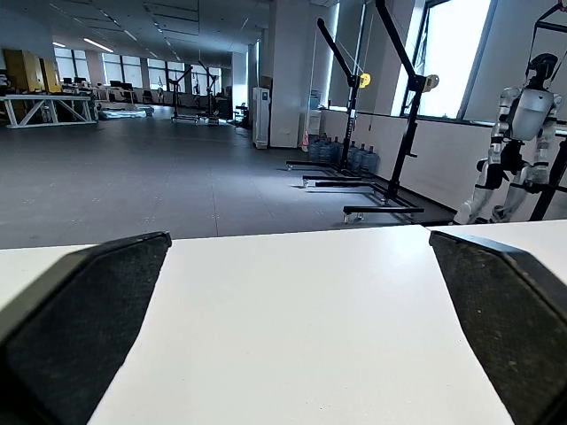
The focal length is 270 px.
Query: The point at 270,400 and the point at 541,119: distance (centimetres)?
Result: 191.7
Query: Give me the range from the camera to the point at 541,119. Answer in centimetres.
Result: 141.4
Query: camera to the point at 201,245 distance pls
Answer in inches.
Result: 17.1
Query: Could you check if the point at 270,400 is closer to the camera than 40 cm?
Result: yes
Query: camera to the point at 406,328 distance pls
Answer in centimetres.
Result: 30.8
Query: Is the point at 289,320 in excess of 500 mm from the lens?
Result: no
